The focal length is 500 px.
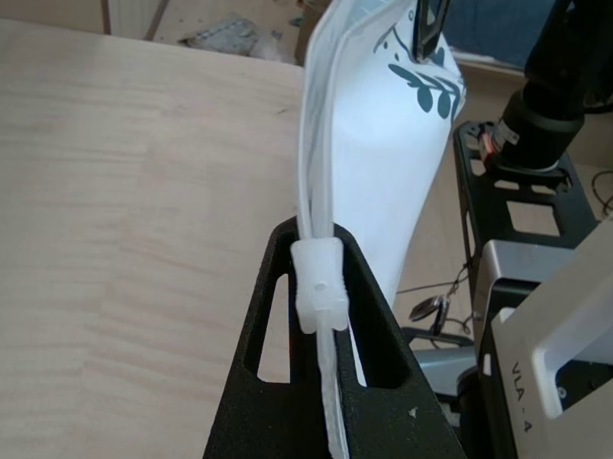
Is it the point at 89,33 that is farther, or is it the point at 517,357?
the point at 517,357

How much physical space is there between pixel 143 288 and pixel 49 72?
0.21 meters

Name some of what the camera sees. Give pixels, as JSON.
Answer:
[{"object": "white slider", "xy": [320, 288]}]

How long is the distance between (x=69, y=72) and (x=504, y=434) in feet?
1.57

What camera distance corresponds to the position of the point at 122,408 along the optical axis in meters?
0.22

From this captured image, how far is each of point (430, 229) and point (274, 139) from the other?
110.7 centimetres

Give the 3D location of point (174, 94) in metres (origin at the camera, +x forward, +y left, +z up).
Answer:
(0.375, 0.101, 0.103)

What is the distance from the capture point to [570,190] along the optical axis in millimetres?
642

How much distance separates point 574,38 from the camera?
1.703ft

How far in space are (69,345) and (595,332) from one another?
0.39m

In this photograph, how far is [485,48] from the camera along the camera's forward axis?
1330 millimetres

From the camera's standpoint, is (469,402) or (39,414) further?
(469,402)

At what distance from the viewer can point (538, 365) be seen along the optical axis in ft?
1.42

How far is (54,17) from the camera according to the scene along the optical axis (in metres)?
0.42

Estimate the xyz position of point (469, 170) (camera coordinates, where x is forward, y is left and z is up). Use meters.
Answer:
(0.645, -0.203, 0.074)

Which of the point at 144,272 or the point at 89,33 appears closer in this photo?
the point at 144,272

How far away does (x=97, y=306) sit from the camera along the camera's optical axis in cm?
25.0

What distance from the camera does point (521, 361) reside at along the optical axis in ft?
1.48
